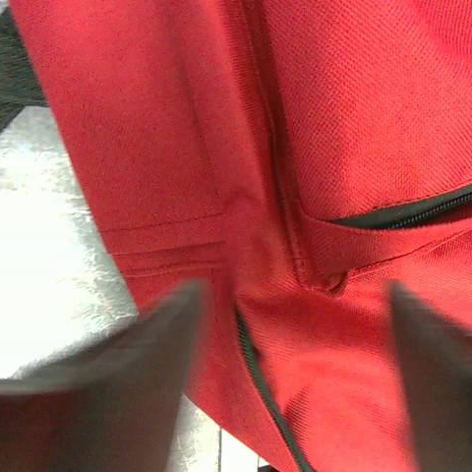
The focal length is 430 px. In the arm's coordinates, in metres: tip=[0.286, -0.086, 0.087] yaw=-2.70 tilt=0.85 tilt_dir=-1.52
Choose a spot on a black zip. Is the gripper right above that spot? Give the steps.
Black zip: pixel (248, 349)
Going straight down, the gripper lands at: (285, 285)
Error right in the picture ≈ -0.013 m
Error up in the picture ≈ -0.026 m
Picture right, in the arm's axes = (cos(yaw), sin(yaw)) = (cos(-2.70), sin(-2.70)) = (-0.904, -0.427)
Picture up, in the arm's axes = (-sin(yaw), cos(yaw)) = (0.427, -0.904)
Move = error right · picture right + error up · picture up = -0.013 · (-0.904, -0.427) + (-0.026) · (0.427, -0.904) = (0.001, 0.029) m
New position = tip + move = (0.286, -0.086) + (0.001, 0.029) = (0.287, -0.057) m
Distance to move = √(0.001² + 0.029²) = 0.029 m
Lined up (within 0.02 m)? 0.029 ≥ 0.02, so no
